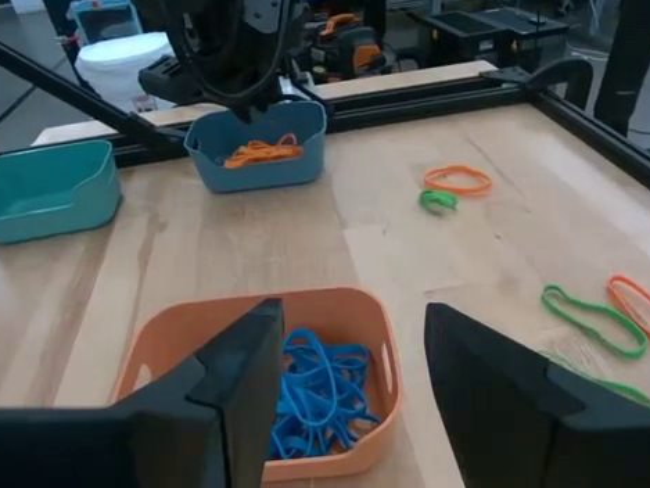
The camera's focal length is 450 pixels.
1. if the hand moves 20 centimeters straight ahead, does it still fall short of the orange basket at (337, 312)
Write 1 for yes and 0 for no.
0
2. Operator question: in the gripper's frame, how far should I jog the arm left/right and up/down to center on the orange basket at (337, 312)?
0.3 centimeters right, 9.4 centimeters down
